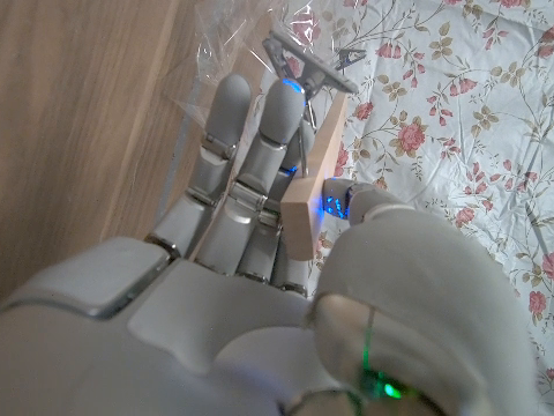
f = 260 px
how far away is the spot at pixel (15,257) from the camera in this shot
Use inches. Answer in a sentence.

Seen from the camera, the spot at pixel (15,257) lies at a depth of 6.7 inches.

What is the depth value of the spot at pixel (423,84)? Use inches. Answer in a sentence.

From the viewpoint of this photo, the spot at pixel (423,84) is 23.4 inches away.

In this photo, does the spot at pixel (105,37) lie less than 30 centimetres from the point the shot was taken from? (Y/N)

Y.

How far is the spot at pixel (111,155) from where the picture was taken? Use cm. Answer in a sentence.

Seen from the camera, the spot at pixel (111,155) lies at a depth of 22.6 centimetres.

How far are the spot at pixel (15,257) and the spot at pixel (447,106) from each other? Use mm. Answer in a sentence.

Going straight from the spot at pixel (15,257) to the spot at pixel (447,106) covers 736 millimetres.

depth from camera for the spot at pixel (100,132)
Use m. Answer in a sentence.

Relative to the camera, the spot at pixel (100,132) sits at a depth of 0.209 metres.

